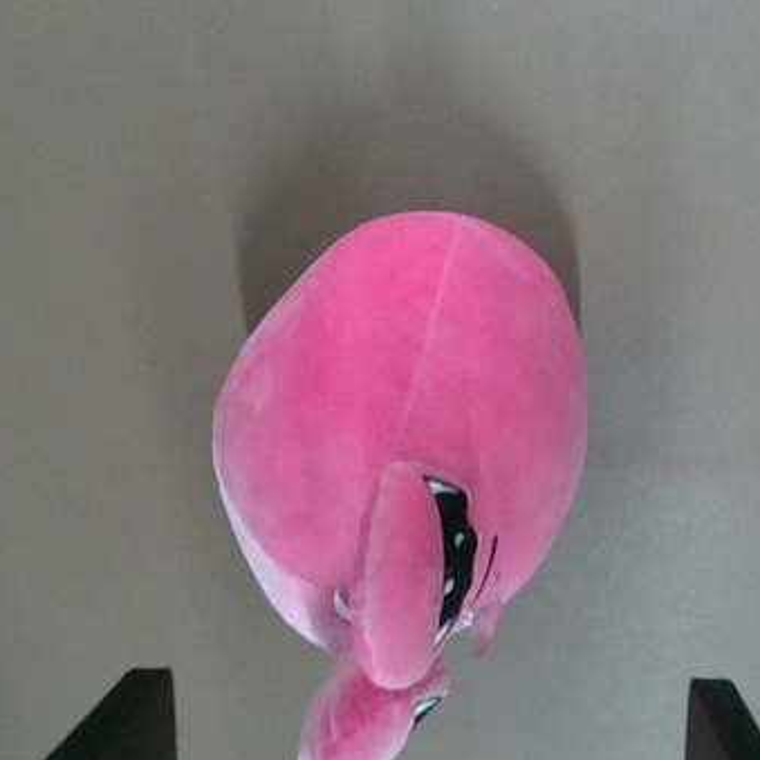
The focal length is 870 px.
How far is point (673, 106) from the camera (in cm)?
34.7
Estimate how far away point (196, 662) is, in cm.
51.5
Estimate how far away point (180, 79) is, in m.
0.371
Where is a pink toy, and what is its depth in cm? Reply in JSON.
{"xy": [402, 420], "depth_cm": 28.3}
